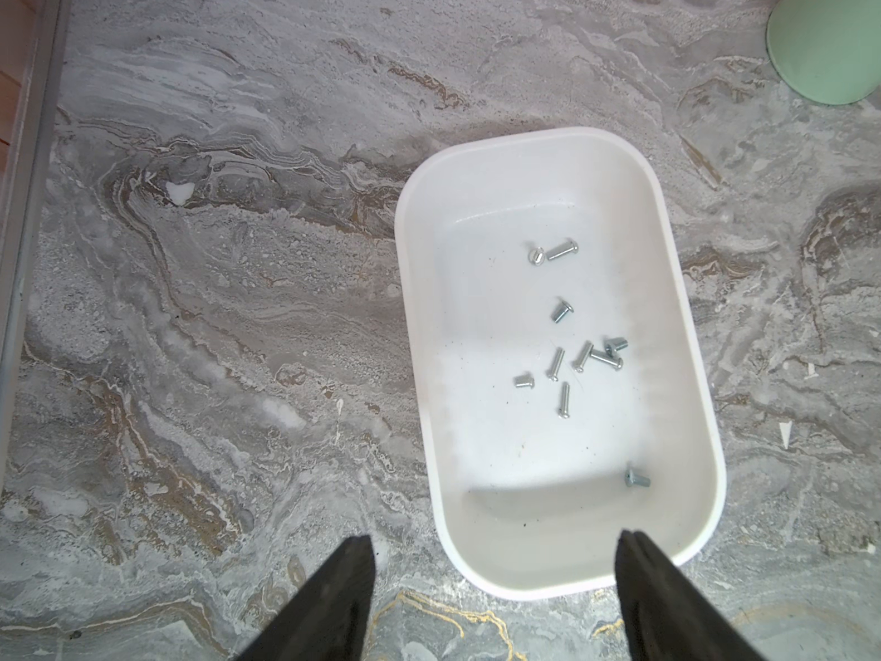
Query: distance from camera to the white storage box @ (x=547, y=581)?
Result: The depth is 0.200 meters.
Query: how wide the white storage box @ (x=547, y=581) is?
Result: About 0.159 meters across.
